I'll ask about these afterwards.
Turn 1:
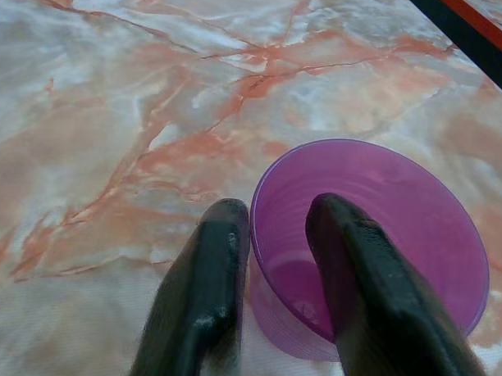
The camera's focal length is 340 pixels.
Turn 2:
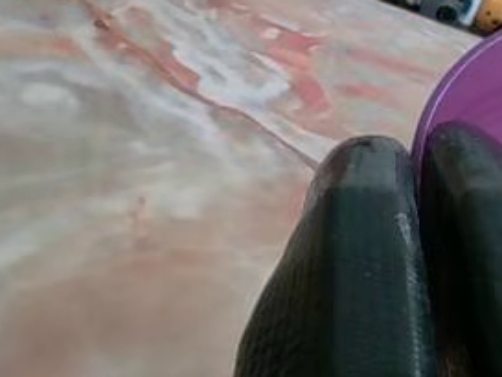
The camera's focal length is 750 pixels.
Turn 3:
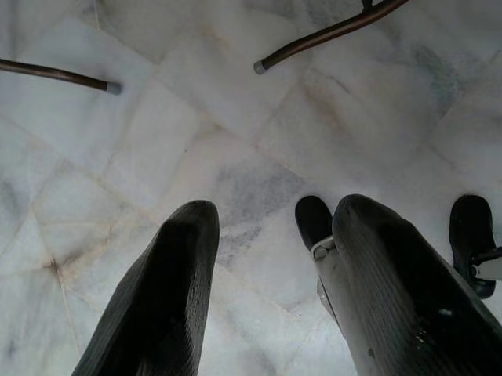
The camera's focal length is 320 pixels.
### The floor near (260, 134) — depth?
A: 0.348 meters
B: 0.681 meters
B

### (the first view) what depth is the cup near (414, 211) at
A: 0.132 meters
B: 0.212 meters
A

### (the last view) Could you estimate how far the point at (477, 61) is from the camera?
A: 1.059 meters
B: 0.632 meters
B

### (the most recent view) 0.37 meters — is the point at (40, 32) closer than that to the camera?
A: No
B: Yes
A

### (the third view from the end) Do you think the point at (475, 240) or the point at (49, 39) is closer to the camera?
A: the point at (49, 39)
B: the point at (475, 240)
B

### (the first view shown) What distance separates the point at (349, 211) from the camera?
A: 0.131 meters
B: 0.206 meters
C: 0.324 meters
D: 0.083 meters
D

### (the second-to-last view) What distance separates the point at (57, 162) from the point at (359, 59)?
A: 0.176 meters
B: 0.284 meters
B

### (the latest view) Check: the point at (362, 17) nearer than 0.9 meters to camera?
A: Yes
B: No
A

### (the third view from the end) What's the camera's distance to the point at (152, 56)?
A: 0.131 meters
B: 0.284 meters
B

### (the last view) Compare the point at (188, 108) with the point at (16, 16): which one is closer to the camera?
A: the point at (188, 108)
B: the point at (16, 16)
A

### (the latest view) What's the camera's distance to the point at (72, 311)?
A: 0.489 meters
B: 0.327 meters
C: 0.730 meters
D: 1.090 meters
C

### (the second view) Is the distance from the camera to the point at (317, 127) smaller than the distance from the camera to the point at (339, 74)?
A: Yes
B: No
A

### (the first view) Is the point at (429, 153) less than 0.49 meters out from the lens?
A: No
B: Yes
B

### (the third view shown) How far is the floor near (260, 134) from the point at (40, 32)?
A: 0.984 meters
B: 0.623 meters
B

